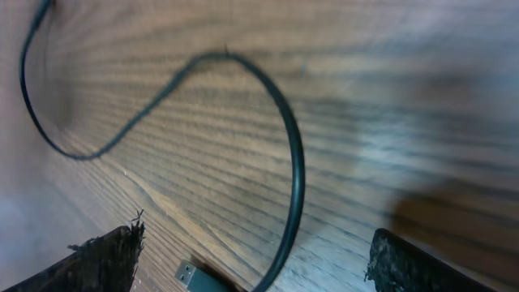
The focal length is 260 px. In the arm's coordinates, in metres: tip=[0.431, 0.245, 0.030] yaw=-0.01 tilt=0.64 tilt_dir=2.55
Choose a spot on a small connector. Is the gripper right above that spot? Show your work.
Small connector: at (193, 274)
Where the gripper would land: (298, 211)
Offset right in the image ≈ -0.065 m
Offset up in the image ≈ -0.051 m
Image right, in the arm's axes = (cos(yaw), sin(yaw)) = (cos(-0.01), sin(-0.01)) = (1.000, -0.010)
Image up, in the arm's axes = (-sin(yaw), cos(yaw)) = (0.010, 1.000)
Move = offset right × image right + offset up × image up = -0.065 × (1.000, -0.010) + (-0.051) × (0.010, 1.000) = (-0.066, -0.050) m
New position = tip + move = (0.431, 0.245) + (-0.066, -0.050) = (0.365, 0.195) m
Distance to move = √((-0.066)² + (-0.050)²) = 0.083 m
Lined up (within 0.02 m)? 0.083 ≥ 0.02, so no
